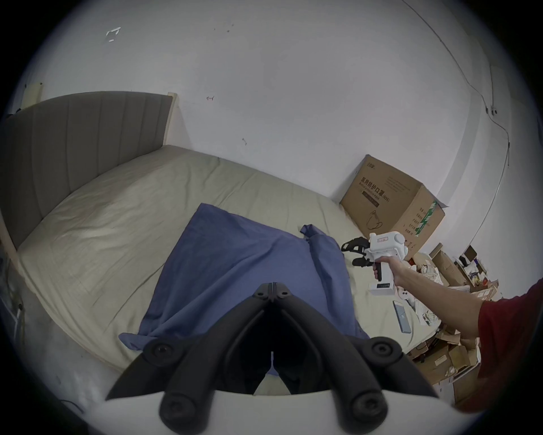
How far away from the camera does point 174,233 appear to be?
1.257 feet

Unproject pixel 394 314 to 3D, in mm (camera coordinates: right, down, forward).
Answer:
(487, 379, 435)

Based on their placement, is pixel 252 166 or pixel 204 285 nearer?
pixel 204 285

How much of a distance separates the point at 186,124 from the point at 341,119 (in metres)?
1.100

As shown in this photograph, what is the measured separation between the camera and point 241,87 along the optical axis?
0.807 metres

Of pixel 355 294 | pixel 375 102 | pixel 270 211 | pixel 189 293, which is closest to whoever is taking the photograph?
pixel 189 293

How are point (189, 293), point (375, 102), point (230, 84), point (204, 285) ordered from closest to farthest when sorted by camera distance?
point (189, 293), point (204, 285), point (230, 84), point (375, 102)

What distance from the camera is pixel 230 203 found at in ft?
2.000

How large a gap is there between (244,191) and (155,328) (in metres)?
0.649

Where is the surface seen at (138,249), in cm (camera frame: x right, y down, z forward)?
(-31.7, 7.3, 29.3)

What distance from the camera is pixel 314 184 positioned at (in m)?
1.235

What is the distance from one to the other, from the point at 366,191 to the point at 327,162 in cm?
36.9

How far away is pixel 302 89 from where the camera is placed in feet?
2.734

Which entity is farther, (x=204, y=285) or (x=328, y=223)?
(x=328, y=223)

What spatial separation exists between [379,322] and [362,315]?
89 mm

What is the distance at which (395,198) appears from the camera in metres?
0.784

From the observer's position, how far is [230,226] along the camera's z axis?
489 millimetres

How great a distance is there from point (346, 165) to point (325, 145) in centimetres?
25.0

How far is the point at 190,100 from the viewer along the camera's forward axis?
0.807 m

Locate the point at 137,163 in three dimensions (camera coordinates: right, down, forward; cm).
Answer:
(-66.0, -26.9, 58.3)

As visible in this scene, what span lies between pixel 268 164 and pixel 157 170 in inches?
29.44

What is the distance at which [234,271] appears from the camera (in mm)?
359

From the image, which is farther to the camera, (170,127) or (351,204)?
(351,204)
